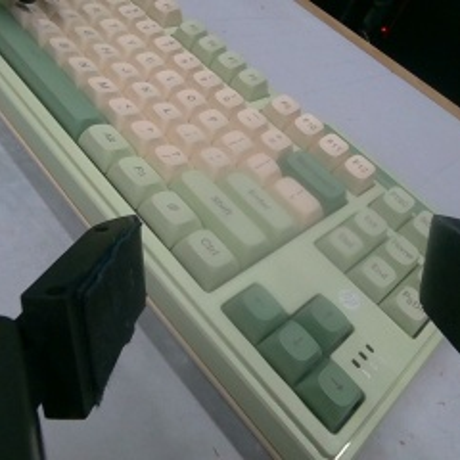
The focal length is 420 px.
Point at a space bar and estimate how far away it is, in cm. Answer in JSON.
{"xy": [71, 110], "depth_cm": 18.8}
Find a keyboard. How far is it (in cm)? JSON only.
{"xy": [160, 129], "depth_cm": 20.5}
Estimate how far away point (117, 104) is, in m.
0.20
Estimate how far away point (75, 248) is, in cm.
8.2
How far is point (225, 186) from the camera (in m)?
0.19
